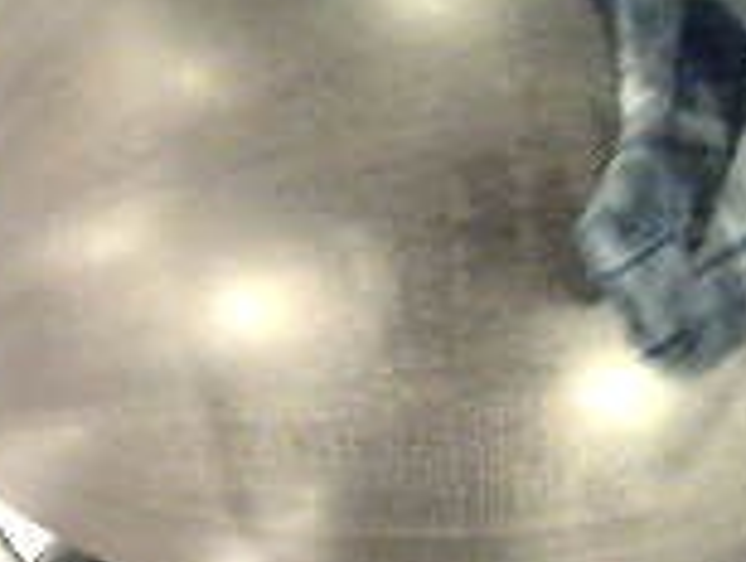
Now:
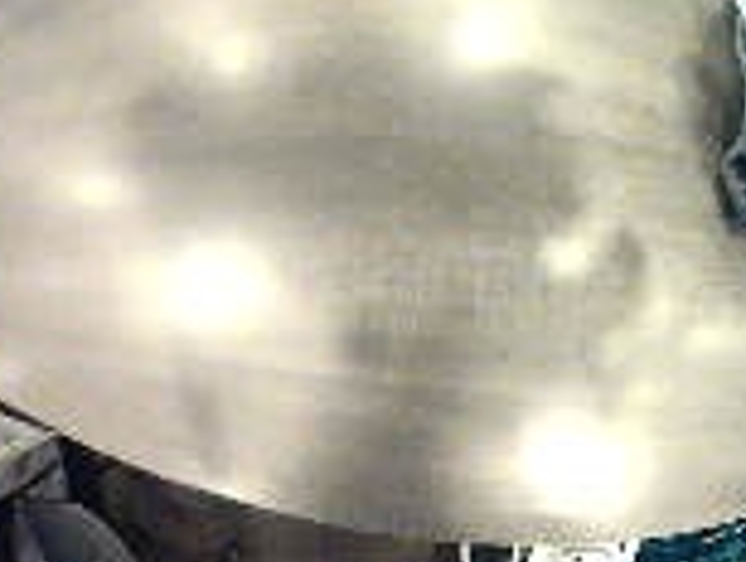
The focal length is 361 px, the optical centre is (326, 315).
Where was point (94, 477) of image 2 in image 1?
hidden
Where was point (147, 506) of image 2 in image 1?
hidden
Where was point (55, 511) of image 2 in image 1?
out of view
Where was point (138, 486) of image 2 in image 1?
hidden
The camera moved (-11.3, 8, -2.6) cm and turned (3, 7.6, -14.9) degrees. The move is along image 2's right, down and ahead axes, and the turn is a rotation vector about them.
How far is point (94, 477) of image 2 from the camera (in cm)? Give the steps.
Match in image 1: hidden, so can't triangulate
Estimated depth ≈ 125.3 cm
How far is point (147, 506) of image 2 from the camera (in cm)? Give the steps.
Match in image 1: hidden, so can't triangulate
Estimated depth ≈ 120.1 cm
